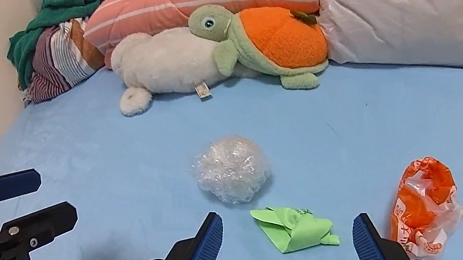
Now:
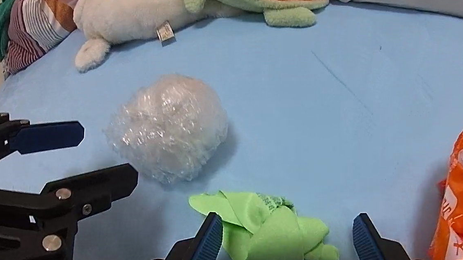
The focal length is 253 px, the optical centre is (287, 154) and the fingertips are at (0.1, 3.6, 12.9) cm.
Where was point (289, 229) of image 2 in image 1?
[311, 226]
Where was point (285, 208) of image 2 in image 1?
[308, 214]
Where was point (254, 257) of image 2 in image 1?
[292, 241]
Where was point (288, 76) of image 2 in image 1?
[303, 130]
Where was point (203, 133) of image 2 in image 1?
[258, 173]
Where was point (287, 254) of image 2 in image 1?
[310, 240]
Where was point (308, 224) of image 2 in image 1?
[322, 222]
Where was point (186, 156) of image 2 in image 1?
[247, 187]
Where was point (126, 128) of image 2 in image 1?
[206, 169]
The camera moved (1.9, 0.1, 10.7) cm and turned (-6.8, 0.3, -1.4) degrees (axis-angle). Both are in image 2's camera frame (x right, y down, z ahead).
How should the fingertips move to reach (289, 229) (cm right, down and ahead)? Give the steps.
In image 1: (311, 226)
Lens distortion: small
Corrected for the turn = (311, 226) rotated by (6.8, -0.3, 1.4) degrees = (308, 195)
Disparity in y = 195 - 229 = -34 px
Pixels from centre = 195 - 154 = 41 px
Depth = (focal length * move down - pixels from centre * move ahead) / disparity = (253 * 0.1 - 41 * 10.7) / (-34) = (25.3 - 438.7) / (-34) = -413.4 / (-34) = 12.2 cm
Right of the camera: about 0.1 cm
Down from the camera: about 3.8 cm
Offset = (right, down, depth) - fingertips = (0.1, 3.8, 12.2) - (0.1, 3.6, 12.9) = (0.0, 0.2, -0.7) cm
Between the fingers? yes
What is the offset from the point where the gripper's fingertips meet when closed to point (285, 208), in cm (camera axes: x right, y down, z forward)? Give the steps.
In image 1: (308, 214)
Lens distortion: small
Corrected for the turn = (308, 214) rotated by (6.8, -0.3, 1.4) degrees = (305, 183)
Disparity in y = 183 - 208 = -25 px
Pixels from centre = 183 - 154 = 29 px
Depth = (focal length * move down - pixels from centre * move ahead) / disparity = (253 * 0.1 - 29 * 10.7) / (-25) = (25.3 - 310.3) / (-25) = -285 / (-25) = 11.4 cm
Right of the camera = (x - centre x) * depth / focal length = (285 - 287) * 11.4 / 253 = -0.1 cm
Down from the camera = (y - centre y) * depth / focal length = (208 - 154) * 11.4 / 253 = 2.4 cm
Offset = (right, down, depth) - fingertips = (-0.1, 2.4, 11.4) - (0.1, 3.6, 12.9) = (-0.2, -1.2, -1.5) cm
Between the fingers? maybe
